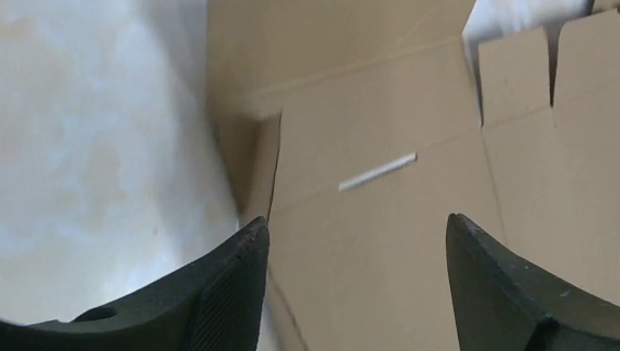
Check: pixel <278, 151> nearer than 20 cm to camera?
no
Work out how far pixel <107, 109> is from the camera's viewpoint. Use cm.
About 21.7 cm.
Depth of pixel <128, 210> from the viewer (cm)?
22.4 cm from the camera.
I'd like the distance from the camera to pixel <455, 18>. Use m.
0.288 m or so.
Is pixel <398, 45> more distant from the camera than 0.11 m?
yes
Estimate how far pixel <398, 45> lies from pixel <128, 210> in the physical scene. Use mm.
That's roughly 173 mm.
